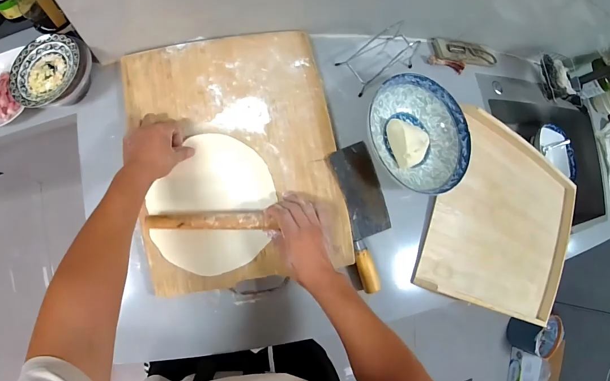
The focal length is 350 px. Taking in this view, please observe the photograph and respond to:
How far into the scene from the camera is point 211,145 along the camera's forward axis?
576 millimetres

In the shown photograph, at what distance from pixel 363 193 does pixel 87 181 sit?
502 mm

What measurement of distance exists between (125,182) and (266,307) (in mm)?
343

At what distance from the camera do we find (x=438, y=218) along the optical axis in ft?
2.229

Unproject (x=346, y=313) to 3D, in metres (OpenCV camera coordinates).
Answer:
(0.063, 0.171, 0.472)

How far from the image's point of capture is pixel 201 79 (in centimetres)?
58.6

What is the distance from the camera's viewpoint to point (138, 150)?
0.442m

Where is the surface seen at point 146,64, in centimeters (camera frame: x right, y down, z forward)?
(-27.9, -24.4, 56.8)

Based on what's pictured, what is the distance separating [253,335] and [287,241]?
0.218m

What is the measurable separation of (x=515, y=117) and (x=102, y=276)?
119.8 cm

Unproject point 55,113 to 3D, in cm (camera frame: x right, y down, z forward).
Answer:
(-45.8, -16.4, 52.4)

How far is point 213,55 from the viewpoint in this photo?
600 mm

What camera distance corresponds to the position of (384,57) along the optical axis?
73.1 centimetres

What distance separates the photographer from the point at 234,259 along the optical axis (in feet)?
1.843

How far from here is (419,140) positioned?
64.2 centimetres

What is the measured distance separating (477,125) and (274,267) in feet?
1.834

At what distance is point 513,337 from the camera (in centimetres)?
154.6

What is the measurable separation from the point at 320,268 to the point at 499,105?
814 millimetres
